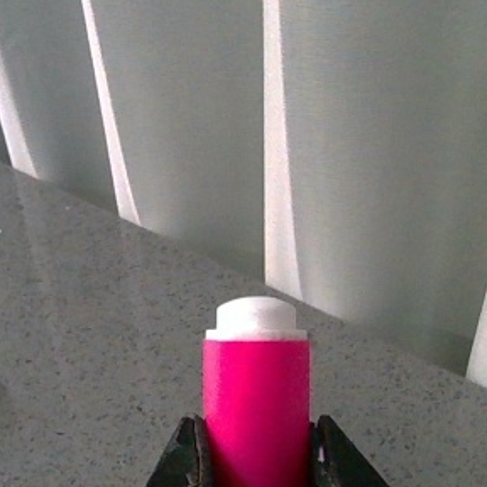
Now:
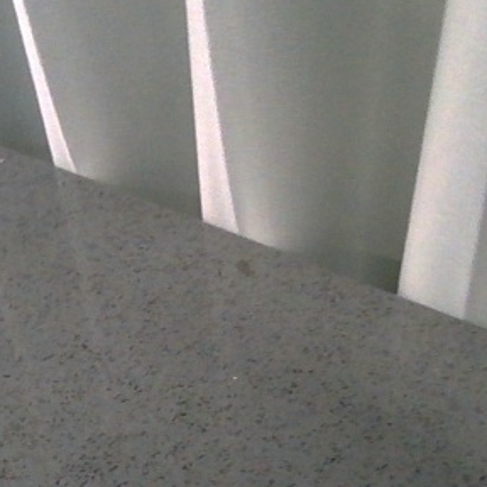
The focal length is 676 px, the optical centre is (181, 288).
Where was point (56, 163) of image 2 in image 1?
[121, 214]
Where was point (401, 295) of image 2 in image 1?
[471, 378]
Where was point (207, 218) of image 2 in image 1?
[270, 282]
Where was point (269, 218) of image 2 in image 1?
[335, 287]
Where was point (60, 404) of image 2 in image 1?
[110, 469]
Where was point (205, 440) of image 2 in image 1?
out of view
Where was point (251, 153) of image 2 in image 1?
[320, 221]
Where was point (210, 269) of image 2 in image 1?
hidden
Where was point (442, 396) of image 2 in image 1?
out of view
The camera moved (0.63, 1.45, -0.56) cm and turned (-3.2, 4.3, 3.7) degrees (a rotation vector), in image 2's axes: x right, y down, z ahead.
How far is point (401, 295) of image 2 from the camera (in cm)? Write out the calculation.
Same point in image 1: (471, 378)
Lens distortion: small
Corrected for the turn = (471, 378) rotated by (3.2, -4.3, -3.7) degrees = (415, 321)
Parallax in y = 321 - 295 = 26 px
Pixels from centre = 321 - 288 = 33 px
Depth = (focal length * move down - pixels from centre * move ahead) / parallax = (676 * 1.45 - 33 * (-0.56)) / 26 = (980.2 - (-18.48)) / 26 = 998.68 / 26 = 38.4 cm
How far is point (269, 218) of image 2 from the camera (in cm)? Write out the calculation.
Same point in image 1: (335, 287)
Lens distortion: small
Corrected for the turn = (335, 287) rotated by (3.2, -4.3, -3.7) degrees = (281, 241)
Parallax in y = 241 - 218 = 23 px
Pixels from centre = 241 - 288 = -47 px
Depth = (focal length * move down - pixels from centre * move ahead) / parallax = (676 * 1.45 - (-47) * (-0.56)) / 23 = (980.2 - 26.32) / 23 = 953.88 / 23 = 41.5 cm
